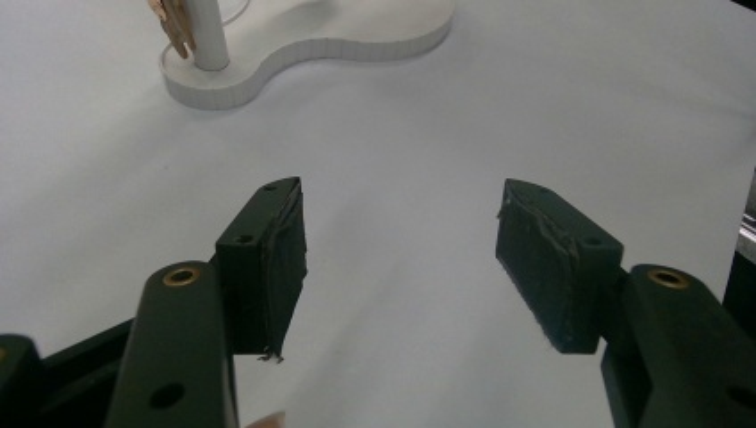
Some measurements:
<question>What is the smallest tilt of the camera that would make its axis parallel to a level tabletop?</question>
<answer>57°</answer>
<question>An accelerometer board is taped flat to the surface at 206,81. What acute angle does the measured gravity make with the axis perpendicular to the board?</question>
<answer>1°</answer>
